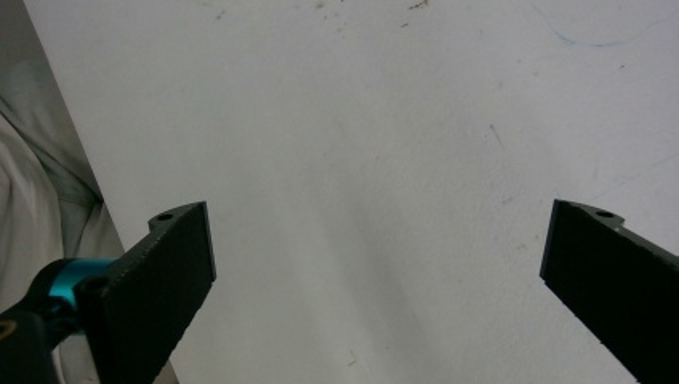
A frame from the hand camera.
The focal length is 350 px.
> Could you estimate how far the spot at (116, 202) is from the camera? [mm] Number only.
226
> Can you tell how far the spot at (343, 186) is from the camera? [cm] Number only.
21.4
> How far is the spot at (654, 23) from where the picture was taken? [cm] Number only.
20.8
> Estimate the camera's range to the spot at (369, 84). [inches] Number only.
8.7
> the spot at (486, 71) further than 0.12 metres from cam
yes
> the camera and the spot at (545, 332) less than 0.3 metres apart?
yes
